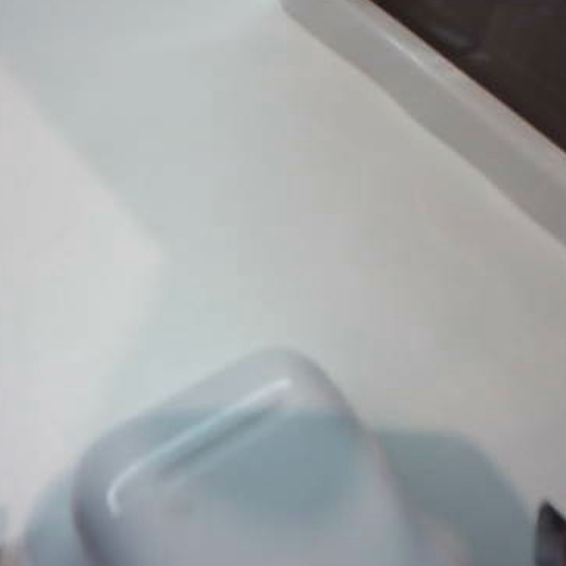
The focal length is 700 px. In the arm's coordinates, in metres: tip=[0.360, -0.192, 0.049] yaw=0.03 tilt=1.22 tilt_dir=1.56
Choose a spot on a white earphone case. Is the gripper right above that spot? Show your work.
White earphone case: at (264, 500)
Where the gripper would land: (256, 535)
Offset right in the image ≈ 0.001 m
Offset up in the image ≈ 0.003 m
Image right, in the arm's axes = (cos(yaw), sin(yaw)) = (cos(0.03), sin(0.03)) = (1.000, 0.030)
Image up, in the arm's axes = (-sin(yaw), cos(yaw)) = (-0.030, 1.000)
Move = offset right × image right + offset up × image up = 0.001 × (1.000, 0.030) + 0.003 × (-0.030, 1.000) = (0.001, 0.003) m
Goal = tip + move = (0.360, -0.192) + (0.001, 0.003) = (0.361, -0.189) m
Length of the move = √(0.001² + 0.003²) = 0.003 m
Lined up (within 0.02 m)? 0.003 < 0.02, so yes
